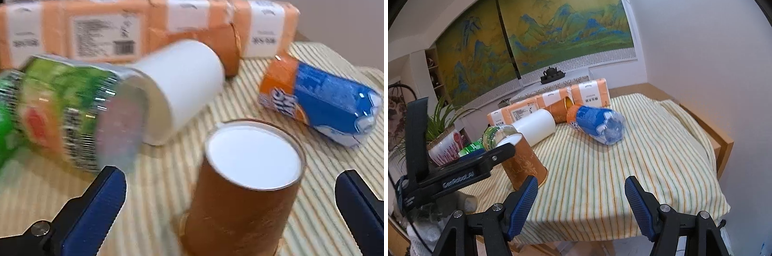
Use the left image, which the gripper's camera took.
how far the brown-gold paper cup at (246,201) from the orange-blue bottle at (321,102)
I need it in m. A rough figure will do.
0.17 m
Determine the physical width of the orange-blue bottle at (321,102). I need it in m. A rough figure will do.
0.06 m
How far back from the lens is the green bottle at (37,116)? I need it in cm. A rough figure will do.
17 cm
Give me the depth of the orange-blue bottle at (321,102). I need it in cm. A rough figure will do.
27 cm
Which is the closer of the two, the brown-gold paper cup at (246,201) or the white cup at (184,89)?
The brown-gold paper cup
